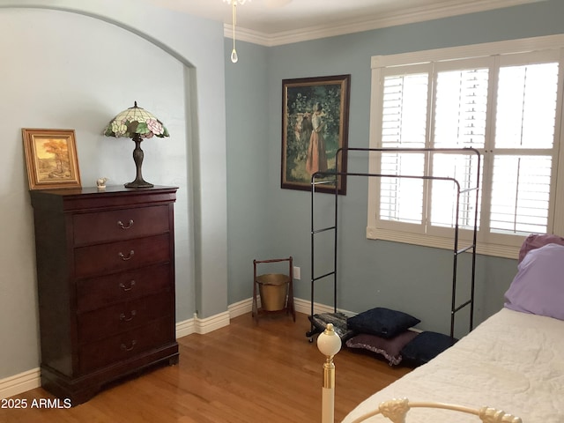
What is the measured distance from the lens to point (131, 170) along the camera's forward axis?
354 centimetres

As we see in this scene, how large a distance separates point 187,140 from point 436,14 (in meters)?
2.02

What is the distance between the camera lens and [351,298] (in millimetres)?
4188

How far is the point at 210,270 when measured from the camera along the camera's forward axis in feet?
13.4

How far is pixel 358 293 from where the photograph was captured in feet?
13.6

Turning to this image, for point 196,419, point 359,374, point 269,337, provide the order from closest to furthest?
1. point 196,419
2. point 359,374
3. point 269,337

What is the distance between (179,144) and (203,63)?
640 millimetres

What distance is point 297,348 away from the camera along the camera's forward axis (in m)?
3.74

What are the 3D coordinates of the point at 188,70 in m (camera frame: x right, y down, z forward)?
(-0.72, -1.07, 3.84)

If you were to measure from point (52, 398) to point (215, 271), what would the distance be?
60.3 inches

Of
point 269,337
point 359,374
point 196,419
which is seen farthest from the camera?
point 269,337

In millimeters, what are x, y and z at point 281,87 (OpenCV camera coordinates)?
(-4, -1090, 4430)

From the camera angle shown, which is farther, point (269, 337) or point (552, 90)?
point (269, 337)

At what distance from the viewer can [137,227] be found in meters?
3.16

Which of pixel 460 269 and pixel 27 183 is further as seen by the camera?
pixel 460 269

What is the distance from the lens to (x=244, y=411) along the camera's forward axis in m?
2.86

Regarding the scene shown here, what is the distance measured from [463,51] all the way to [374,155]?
0.96 m

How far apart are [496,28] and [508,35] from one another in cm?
10

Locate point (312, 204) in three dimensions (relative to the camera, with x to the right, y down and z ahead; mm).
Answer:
(233, -57, 3850)

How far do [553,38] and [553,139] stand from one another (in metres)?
0.61

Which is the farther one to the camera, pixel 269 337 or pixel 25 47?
pixel 269 337

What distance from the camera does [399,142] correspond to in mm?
3750

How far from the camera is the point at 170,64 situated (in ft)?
12.2
